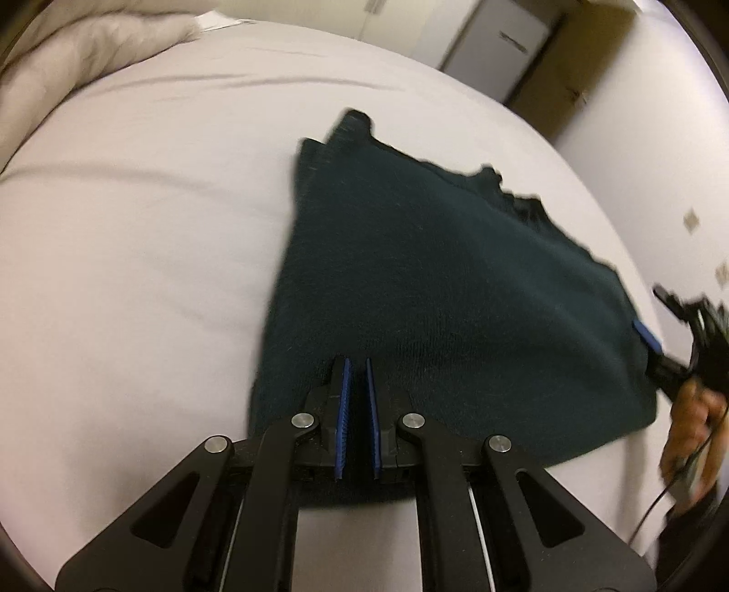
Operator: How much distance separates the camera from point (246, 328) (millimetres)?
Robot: 137 mm.
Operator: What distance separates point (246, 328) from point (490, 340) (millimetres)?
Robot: 143 mm.
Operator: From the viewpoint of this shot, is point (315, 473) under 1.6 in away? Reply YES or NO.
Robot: NO.
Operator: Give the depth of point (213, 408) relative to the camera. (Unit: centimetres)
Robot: 11.0 cm.
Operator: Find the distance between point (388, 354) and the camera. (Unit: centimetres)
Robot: 13.8 cm.
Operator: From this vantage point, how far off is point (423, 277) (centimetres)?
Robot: 16.6 cm.
